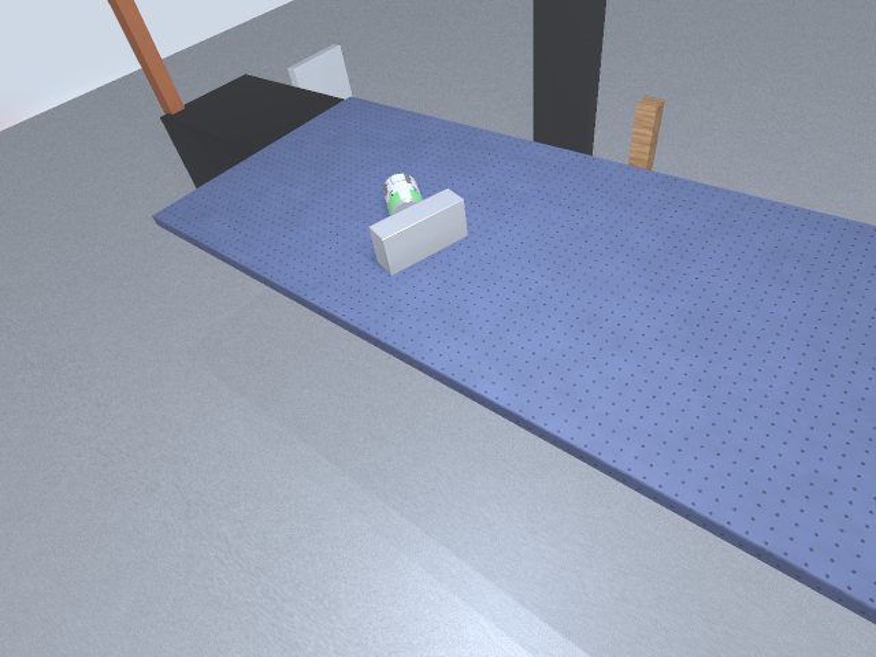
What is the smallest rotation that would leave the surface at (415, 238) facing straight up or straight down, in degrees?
90
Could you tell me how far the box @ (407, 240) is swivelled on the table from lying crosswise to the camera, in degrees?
34
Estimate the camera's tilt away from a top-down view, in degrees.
44
